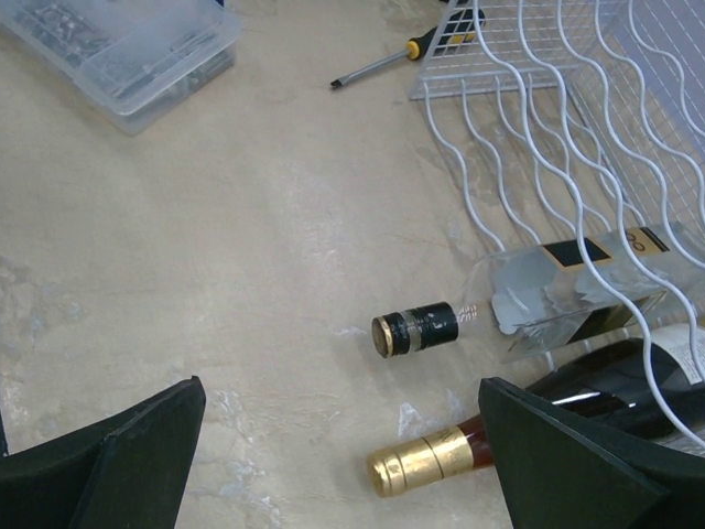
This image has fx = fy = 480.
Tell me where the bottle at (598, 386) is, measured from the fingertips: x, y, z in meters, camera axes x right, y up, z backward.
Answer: (0.172, -0.043, -0.176)
